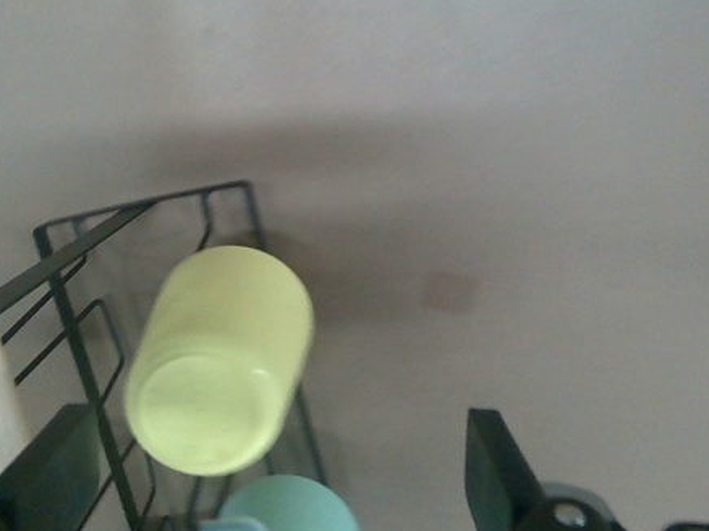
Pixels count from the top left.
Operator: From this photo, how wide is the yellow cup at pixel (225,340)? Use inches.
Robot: About 2.5 in, judging by the image.
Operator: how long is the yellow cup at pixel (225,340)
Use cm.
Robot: 10.0 cm.
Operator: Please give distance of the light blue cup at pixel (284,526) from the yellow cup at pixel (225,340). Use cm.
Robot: My estimate is 13.5 cm.
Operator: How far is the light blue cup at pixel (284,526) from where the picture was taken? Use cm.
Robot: The depth is 31.1 cm.
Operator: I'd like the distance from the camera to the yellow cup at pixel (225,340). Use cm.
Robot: Estimated at 23.7 cm.
